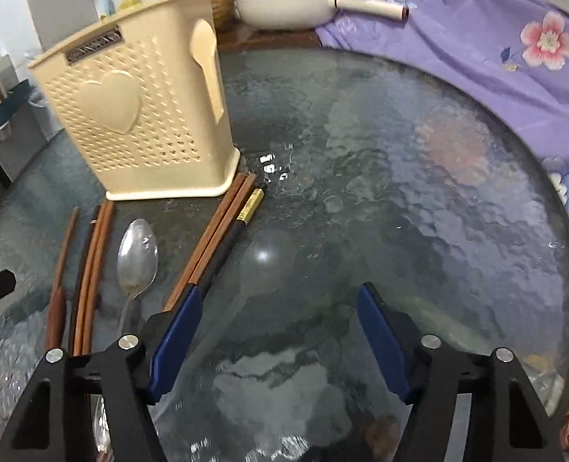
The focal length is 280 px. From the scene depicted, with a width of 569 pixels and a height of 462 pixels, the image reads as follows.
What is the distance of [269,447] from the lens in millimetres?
109

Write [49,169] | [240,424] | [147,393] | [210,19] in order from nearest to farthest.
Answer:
[147,393], [240,424], [210,19], [49,169]

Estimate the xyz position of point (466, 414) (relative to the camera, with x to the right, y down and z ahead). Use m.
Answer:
(0.102, 0.104, 0.104)

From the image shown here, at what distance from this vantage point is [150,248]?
0.174m

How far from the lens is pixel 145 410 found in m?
0.052

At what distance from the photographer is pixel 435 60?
45.2cm

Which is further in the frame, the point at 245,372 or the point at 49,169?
the point at 49,169

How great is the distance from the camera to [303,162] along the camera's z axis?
0.238m

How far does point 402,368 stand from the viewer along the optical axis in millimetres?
67

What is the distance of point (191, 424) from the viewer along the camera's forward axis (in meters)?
0.118

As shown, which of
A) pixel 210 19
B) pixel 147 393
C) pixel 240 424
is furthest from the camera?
pixel 210 19

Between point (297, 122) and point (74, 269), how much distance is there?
26.4 cm

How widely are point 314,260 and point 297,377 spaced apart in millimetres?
75

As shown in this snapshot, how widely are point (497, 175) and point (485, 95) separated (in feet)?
1.121

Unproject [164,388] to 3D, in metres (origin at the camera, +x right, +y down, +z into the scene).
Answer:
(-0.035, 0.047, 0.066)

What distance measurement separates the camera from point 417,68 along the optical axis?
37.6 centimetres

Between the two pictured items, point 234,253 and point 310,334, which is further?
point 234,253

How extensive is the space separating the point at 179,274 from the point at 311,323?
9.4cm

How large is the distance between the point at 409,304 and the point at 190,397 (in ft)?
0.450

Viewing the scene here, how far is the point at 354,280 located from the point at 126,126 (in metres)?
0.193

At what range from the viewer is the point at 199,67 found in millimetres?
145

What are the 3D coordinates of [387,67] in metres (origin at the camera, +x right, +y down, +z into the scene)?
(0.175, -0.270, 0.381)

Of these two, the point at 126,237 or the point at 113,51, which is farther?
the point at 126,237
